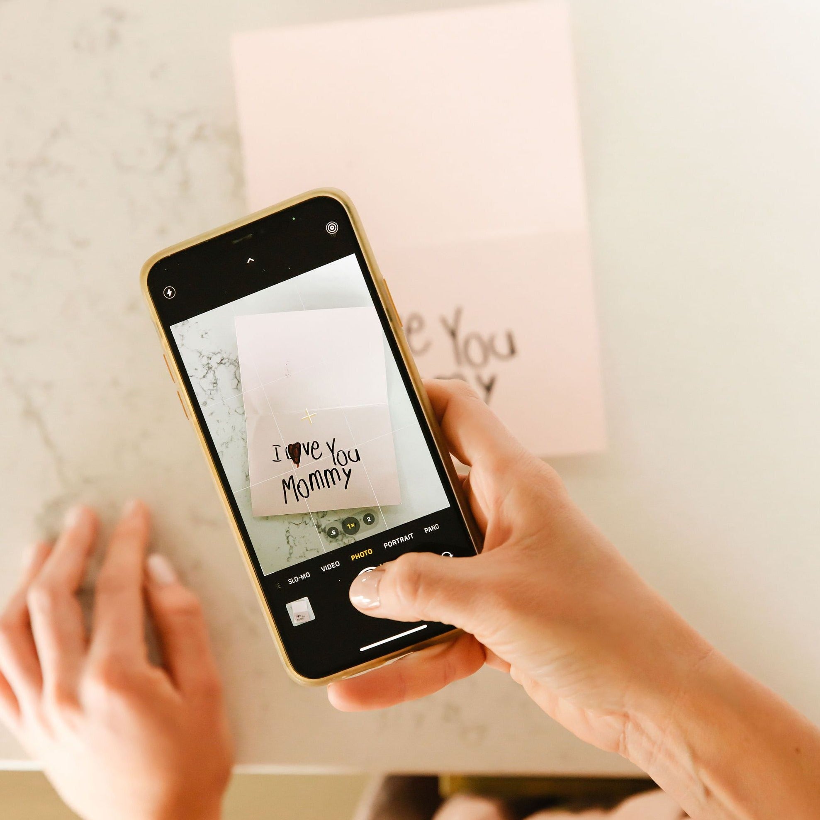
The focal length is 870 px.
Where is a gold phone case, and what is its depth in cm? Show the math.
Position in the image: (407, 364)
Edges: (263, 212), (374, 667)
Span in pixels = √((374 − 263)² + (667 − 212)²) = 468 px
Physical span ≈ 15.6 cm
Distance = focal length × physical span ÷ span in pixels = 870 × 15.6 ÷ 468 = 29.0 cm
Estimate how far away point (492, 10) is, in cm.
36.4
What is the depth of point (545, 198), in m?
0.365
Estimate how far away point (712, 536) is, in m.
0.368
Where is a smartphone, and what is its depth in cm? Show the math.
Position in the image: (310, 423)
Edges: (252, 214), (375, 665)
Span in pixels = √((375 − 252)² + (665 − 214)²) = 467 px
Physical span ≈ 15.6 cm
Distance = focal length × physical span ÷ span in pixels = 870 × 15.6 ÷ 467 = 29.1 cm
